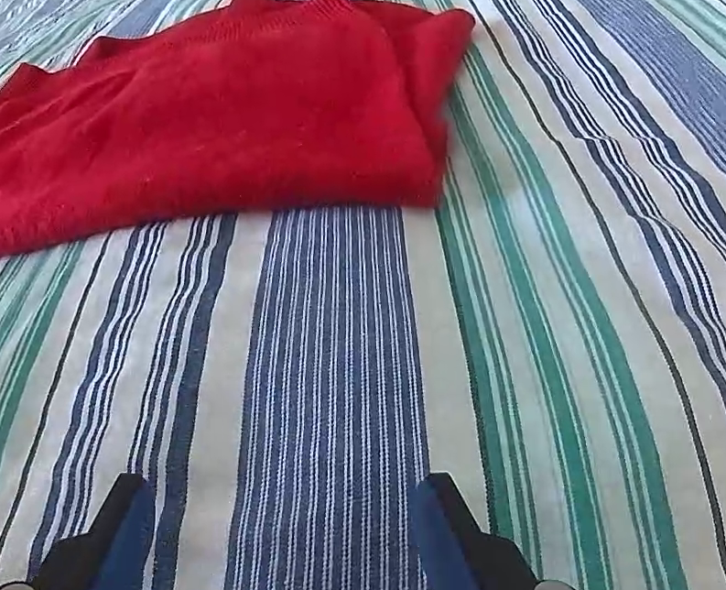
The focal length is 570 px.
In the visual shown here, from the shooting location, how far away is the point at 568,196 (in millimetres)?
209

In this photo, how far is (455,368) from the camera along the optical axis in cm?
16.1

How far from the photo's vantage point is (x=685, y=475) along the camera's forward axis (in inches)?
5.00

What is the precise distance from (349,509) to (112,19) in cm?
57.3

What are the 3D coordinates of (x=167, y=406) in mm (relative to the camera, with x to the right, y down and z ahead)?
(-58, 33, 158)

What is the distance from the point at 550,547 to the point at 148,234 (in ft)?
0.613

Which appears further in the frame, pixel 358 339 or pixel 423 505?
pixel 358 339

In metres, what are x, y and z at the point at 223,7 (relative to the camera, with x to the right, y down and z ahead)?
(-0.099, -0.225, 0.386)

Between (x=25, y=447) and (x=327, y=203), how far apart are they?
0.470 feet

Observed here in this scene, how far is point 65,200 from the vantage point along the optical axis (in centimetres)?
23.7

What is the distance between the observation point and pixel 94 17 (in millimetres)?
557

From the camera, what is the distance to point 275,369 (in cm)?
16.5

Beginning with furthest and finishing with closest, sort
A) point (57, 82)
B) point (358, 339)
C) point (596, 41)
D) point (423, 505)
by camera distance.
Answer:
point (57, 82) > point (596, 41) > point (358, 339) > point (423, 505)

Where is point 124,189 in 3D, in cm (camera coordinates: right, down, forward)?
(-10.5, -4.9, 23.1)

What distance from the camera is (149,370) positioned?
0.169 meters

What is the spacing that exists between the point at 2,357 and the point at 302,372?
119 mm

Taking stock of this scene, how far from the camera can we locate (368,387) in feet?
0.519

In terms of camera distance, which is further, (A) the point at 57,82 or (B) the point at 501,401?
(A) the point at 57,82

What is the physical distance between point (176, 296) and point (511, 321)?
11.4 cm

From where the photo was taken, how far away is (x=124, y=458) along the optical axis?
0.480 ft

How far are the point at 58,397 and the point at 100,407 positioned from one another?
2.0 centimetres

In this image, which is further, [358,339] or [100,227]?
[100,227]

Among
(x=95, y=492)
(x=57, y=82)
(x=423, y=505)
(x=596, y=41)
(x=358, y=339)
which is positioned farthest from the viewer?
(x=57, y=82)
